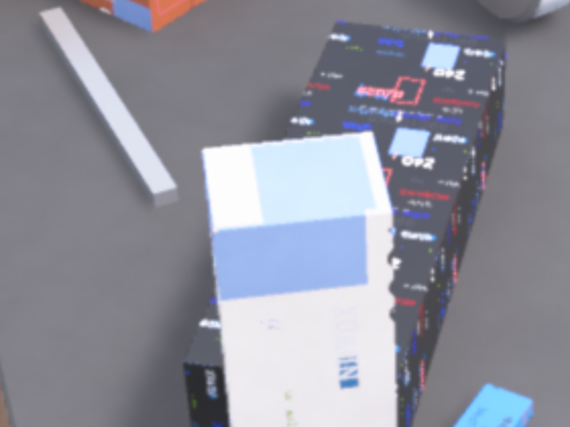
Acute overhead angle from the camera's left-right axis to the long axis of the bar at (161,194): 67°
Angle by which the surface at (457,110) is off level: 0°
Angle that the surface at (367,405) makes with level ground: 90°
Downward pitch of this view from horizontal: 38°
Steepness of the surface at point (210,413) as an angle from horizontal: 90°
